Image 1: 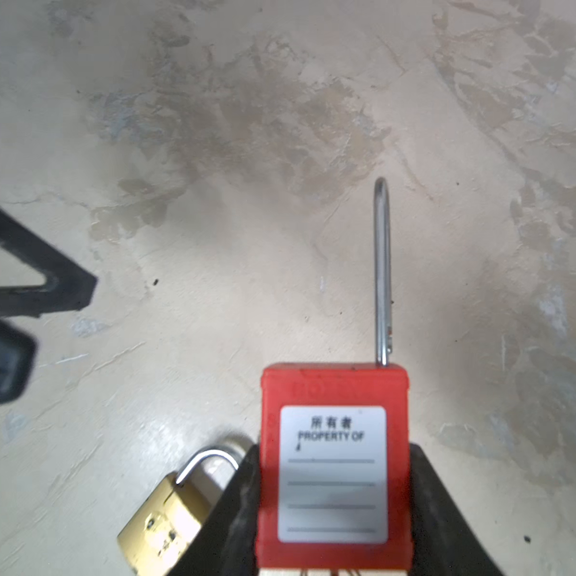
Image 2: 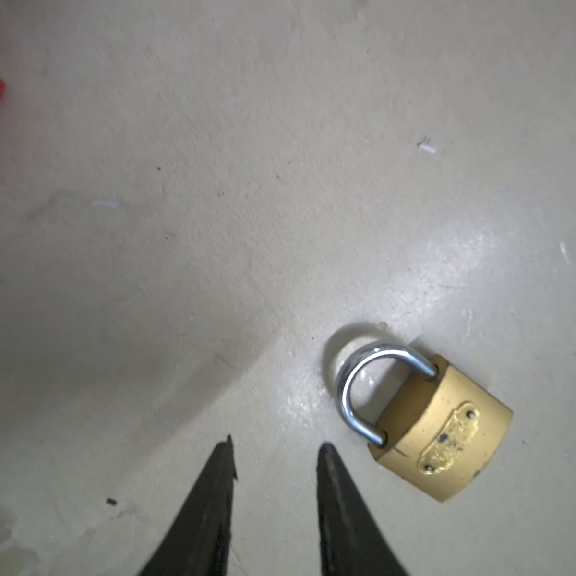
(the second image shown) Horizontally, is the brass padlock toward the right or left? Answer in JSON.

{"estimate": "right"}

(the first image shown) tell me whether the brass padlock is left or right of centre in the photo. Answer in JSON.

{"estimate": "left"}

